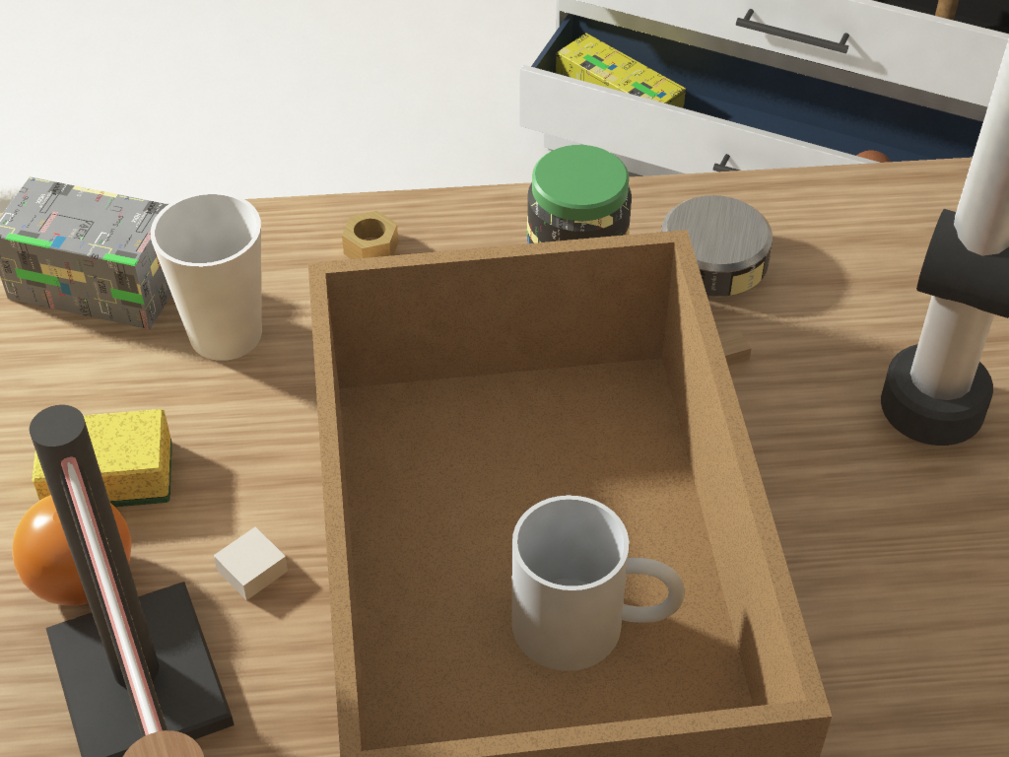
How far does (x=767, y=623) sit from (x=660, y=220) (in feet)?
1.462

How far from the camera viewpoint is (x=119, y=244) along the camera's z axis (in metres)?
1.164

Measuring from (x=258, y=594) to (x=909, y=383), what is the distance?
1.543 feet

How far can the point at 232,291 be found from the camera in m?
1.122

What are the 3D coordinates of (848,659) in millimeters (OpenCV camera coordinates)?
(217, 178, 1010)

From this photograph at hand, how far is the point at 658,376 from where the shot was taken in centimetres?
116.6

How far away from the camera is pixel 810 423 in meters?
1.140

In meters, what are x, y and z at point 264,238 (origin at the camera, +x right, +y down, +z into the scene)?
(-0.190, -0.111, 1.268)

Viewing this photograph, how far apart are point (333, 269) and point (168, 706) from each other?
0.304 metres

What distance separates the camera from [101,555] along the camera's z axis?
0.795 meters

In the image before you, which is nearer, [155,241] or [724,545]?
[724,545]

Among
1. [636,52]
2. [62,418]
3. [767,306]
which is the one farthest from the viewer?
[636,52]

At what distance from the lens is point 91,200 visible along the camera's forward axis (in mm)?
1196

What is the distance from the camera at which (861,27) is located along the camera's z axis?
2117mm

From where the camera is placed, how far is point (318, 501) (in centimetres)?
109.4

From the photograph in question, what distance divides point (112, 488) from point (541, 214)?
0.348 meters

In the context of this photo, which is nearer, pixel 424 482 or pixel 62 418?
pixel 62 418
